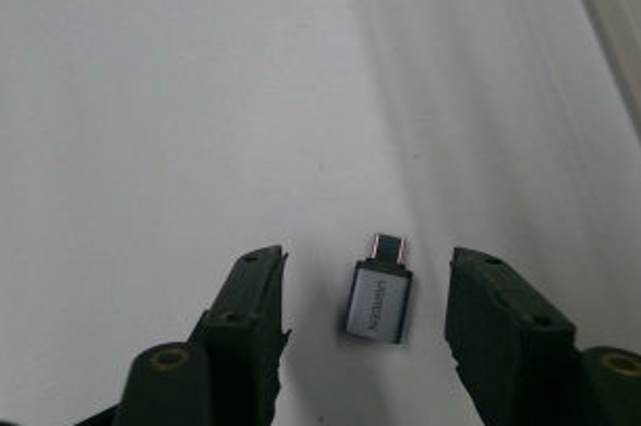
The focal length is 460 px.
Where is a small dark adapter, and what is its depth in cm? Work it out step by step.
Position in the image: (381, 278)
Edges: (371, 337), (390, 236)
Size in the image = sqrt((390 - 371)**2 + (337 - 236)**2) = 103 px
Physical size ~ 2.6 cm
Depth = focal length * physical size / size in the image = 460 * 2.6 / 103 = 11.6 cm
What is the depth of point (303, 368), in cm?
11.6
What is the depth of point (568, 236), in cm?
11.9
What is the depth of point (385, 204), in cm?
12.3
